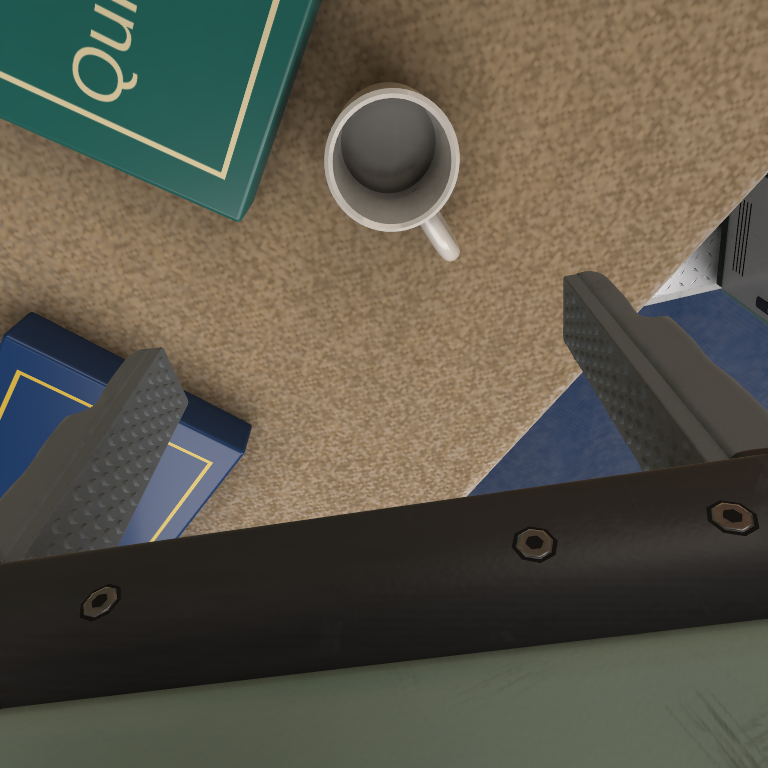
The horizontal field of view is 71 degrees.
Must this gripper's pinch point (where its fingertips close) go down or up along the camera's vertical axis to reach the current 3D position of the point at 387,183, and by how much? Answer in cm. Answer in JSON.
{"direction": "up", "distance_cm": 10.7}

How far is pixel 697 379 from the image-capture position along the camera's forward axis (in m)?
0.10

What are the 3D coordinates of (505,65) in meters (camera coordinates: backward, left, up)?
(-0.292, -0.066, 0.173)

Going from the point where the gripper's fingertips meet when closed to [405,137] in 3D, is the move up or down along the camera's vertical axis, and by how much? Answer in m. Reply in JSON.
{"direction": "up", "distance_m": 0.128}

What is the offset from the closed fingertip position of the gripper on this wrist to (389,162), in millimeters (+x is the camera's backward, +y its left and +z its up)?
(-160, -9, 117)

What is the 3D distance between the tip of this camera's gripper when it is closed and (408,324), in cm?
22.9

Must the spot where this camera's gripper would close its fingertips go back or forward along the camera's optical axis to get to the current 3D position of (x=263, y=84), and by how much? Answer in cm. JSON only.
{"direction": "forward", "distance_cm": 10.7}

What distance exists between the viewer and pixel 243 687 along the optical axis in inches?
2.01

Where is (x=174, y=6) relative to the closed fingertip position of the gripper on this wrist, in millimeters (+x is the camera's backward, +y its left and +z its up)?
(-89, 88, 158)

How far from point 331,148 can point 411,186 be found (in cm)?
7.6

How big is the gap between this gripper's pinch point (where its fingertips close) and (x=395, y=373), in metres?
0.25

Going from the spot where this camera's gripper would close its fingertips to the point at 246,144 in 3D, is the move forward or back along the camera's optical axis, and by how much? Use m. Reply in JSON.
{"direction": "forward", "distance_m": 0.121}

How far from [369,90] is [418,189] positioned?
65 mm

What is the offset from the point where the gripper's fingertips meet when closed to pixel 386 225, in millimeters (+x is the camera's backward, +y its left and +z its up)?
(-126, -7, 70)

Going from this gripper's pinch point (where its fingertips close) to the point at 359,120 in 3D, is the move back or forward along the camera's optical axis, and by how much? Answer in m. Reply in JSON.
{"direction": "forward", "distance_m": 0.148}

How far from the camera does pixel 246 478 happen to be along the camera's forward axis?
1.492 ft

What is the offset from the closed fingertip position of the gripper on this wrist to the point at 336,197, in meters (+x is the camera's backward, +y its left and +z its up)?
(-0.117, 0.018, 0.082)

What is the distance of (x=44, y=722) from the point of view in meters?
0.05

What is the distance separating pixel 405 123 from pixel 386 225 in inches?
2.71

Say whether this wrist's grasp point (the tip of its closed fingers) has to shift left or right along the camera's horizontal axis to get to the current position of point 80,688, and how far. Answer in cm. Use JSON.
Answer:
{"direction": "left", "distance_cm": 2.5}
